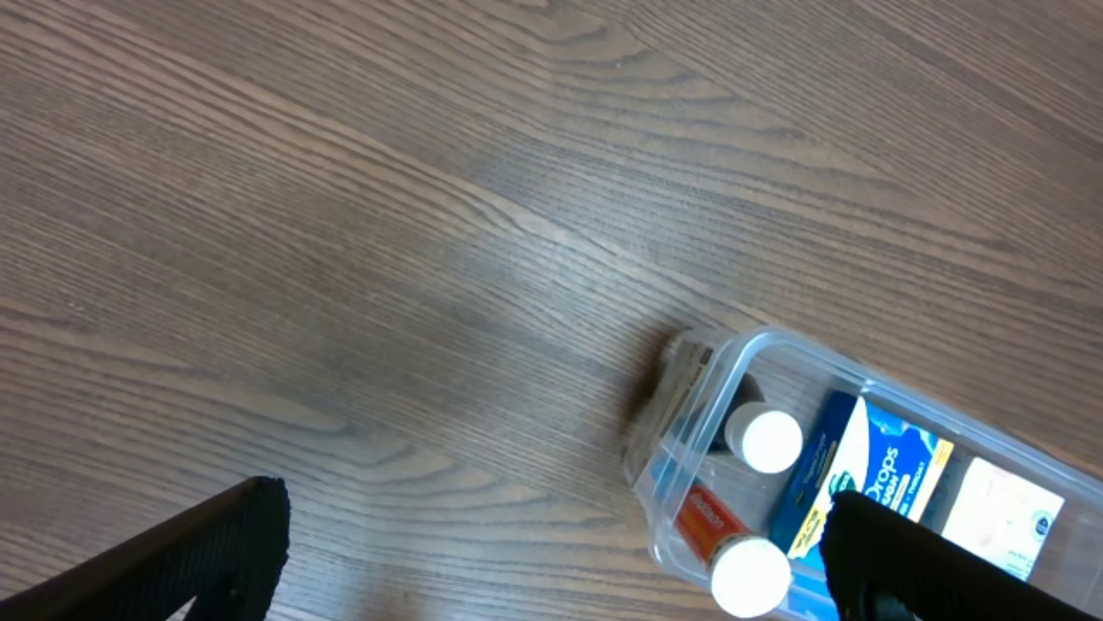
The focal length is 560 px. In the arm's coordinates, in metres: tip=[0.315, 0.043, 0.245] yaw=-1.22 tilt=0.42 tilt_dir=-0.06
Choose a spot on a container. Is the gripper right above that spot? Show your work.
Container: at (691, 406)
Where the gripper would land: (480, 337)
Gap right in the picture ≈ 0.110 m
Gap up in the picture ≈ -0.031 m
Picture right, in the arm's axes = (cos(yaw), sin(yaw)) = (cos(-1.22), sin(-1.22)) = (0.344, -0.939)
Picture up, in the arm's axes = (-sin(yaw), cos(yaw)) = (0.939, 0.344)
Move = gap right × picture right + gap up × picture up = 0.110 × (0.344, -0.939) + (-0.031) × (0.939, 0.344) = (0.009, -0.114) m
Goal = tip + move = (0.315, 0.043) + (0.009, -0.114) = (0.324, -0.071) m
Length of the move = √(0.009² + (-0.114)²) = 0.114 m
Lined up (within 0.02 m)? 0.114 ≥ 0.02, so no
